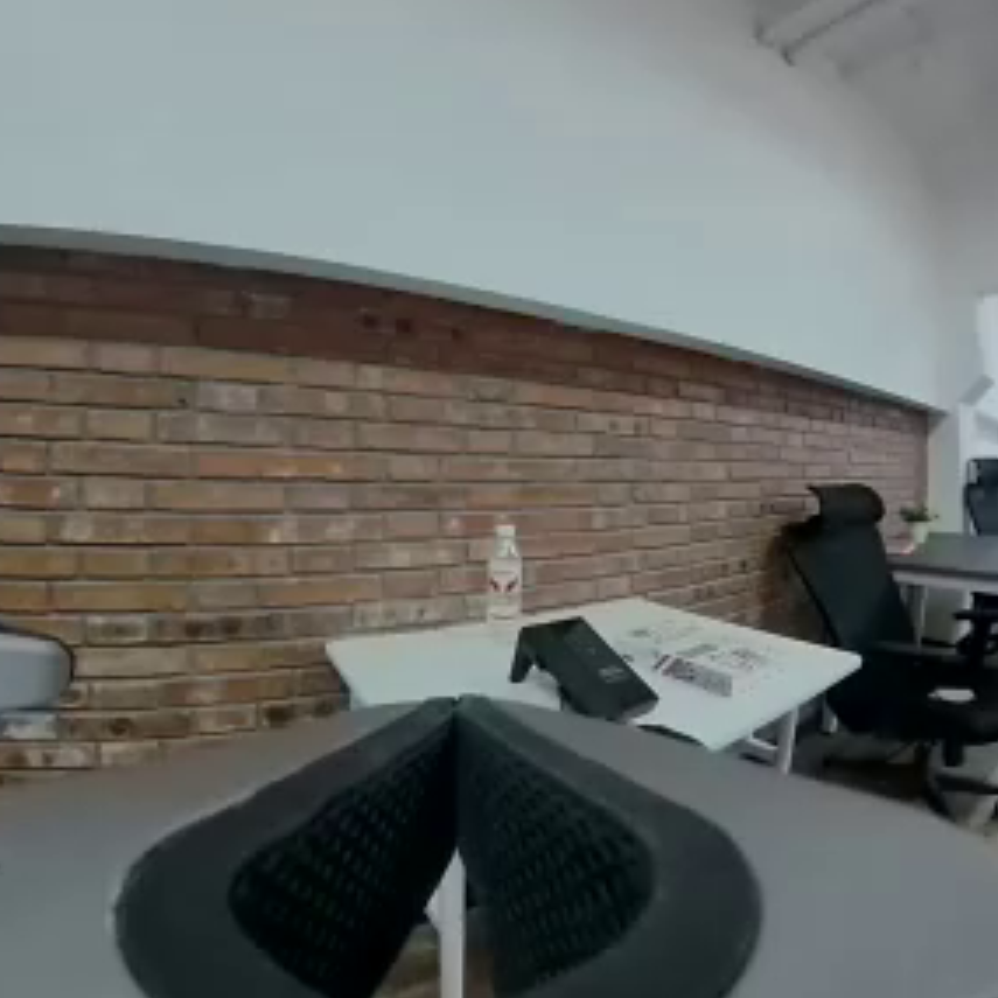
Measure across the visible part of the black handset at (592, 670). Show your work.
True size ≈ 21.2 cm
Edges: (519, 636), (655, 701)
Apparent size = √((655 − 519)² + (701 − 636)²) = 151 px
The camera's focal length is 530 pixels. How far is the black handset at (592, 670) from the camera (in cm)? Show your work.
Depth = focal length × true size / apparent size = 530 × 21.2 / 151 = 74.4 cm
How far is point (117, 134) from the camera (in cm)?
71.5
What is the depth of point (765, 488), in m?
1.645
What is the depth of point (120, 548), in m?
0.819
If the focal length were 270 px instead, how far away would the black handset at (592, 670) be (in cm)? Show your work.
Depth = focal length × true size / apparent size = 270 × 21.2 / 151 = 37.9 cm
